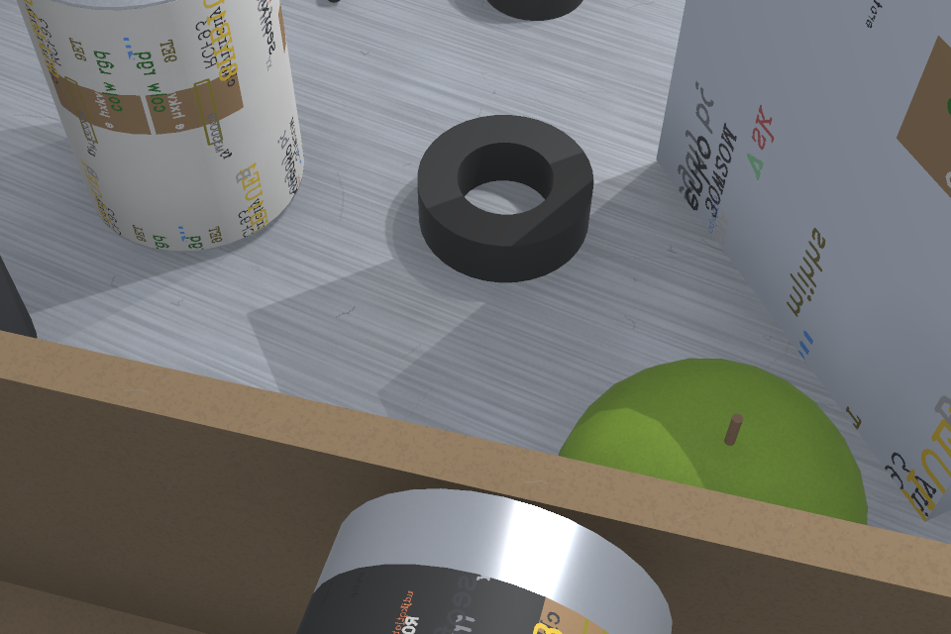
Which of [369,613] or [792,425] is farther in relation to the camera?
[792,425]

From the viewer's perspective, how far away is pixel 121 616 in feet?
1.079

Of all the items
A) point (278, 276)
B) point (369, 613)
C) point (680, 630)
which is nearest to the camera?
point (369, 613)

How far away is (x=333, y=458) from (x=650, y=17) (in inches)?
12.00

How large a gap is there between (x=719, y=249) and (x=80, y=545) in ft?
0.738

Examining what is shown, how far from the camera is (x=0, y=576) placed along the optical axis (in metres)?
0.332

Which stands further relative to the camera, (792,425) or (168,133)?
(168,133)

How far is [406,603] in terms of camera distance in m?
0.189

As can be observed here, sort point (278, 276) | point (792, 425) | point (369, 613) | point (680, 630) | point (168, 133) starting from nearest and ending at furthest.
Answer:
point (369, 613), point (680, 630), point (792, 425), point (168, 133), point (278, 276)

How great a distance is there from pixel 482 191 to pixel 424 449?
20.9cm

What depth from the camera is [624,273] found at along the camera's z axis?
1.322ft

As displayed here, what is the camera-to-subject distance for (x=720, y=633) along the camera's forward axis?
0.245 metres

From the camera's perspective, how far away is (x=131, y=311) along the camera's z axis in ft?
1.287

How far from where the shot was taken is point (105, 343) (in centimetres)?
38.5

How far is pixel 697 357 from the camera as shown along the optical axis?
1.259 ft

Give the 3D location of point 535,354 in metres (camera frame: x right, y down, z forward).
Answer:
(0.019, 0.012, 0.384)

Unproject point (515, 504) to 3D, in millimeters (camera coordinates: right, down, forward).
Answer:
(7, 31, 200)

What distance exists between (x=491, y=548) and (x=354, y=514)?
1.26 inches

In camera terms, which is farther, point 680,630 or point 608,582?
point 680,630

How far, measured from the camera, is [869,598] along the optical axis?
0.715 ft

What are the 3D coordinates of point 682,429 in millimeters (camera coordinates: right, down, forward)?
(48, 26, 285)

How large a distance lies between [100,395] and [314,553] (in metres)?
0.061

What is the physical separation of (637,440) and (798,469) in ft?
0.122
